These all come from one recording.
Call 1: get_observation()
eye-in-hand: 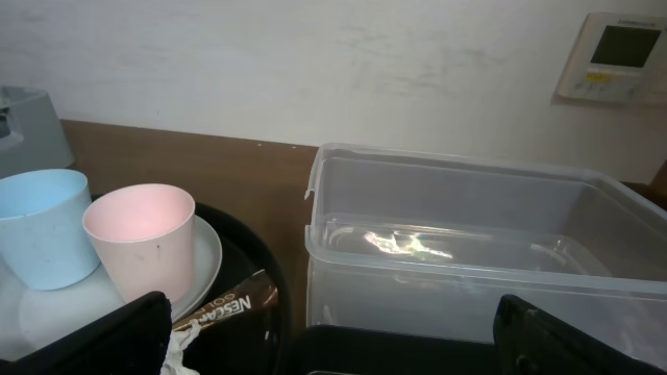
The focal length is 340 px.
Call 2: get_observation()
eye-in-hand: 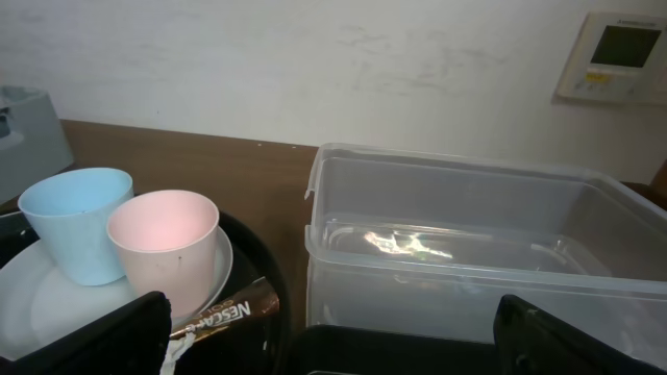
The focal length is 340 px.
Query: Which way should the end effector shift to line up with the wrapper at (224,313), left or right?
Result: left
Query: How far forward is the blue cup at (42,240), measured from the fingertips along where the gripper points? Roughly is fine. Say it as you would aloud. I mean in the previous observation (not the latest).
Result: fourteen centimetres
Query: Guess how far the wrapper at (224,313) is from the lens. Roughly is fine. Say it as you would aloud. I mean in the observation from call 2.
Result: twenty-six centimetres
